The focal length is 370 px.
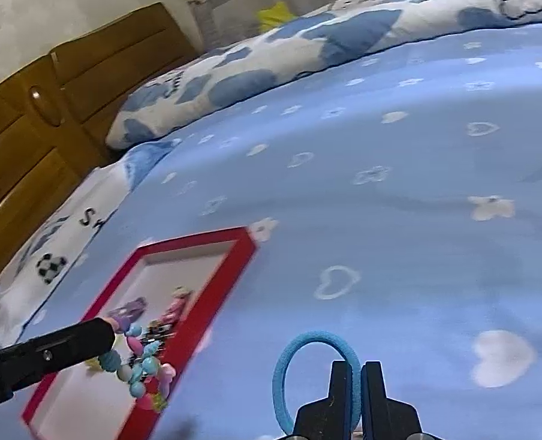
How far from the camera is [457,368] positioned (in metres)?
0.174

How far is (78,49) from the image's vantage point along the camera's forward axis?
4.028 ft

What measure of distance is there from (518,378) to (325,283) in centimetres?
16.9

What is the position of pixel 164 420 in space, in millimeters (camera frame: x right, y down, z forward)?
(-90, 149, 249)

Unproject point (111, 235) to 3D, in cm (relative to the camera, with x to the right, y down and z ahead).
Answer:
(-33.1, 2.0, 71.1)

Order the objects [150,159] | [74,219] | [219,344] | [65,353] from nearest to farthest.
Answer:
[65,353] → [219,344] → [74,219] → [150,159]

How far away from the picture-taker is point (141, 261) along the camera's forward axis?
50.1 centimetres

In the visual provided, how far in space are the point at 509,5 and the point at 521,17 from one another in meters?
0.044

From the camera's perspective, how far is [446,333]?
0.196 metres

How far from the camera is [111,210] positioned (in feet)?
2.751

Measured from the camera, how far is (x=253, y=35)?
167.9 cm

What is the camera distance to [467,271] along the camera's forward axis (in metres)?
0.226

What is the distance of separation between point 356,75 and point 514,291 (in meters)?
0.671

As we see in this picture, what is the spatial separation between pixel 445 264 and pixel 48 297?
74.5 centimetres

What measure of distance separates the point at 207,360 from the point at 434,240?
205mm

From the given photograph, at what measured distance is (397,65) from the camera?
700 millimetres

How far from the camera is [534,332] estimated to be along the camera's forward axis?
162 mm

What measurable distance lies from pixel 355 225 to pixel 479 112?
0.238m

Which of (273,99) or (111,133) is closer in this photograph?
(273,99)

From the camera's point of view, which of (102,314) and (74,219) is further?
(74,219)

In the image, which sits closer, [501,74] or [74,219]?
[501,74]

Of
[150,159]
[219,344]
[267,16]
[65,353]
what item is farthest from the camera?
[267,16]

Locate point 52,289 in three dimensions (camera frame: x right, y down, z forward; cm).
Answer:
(-47.5, 12.4, 67.9)
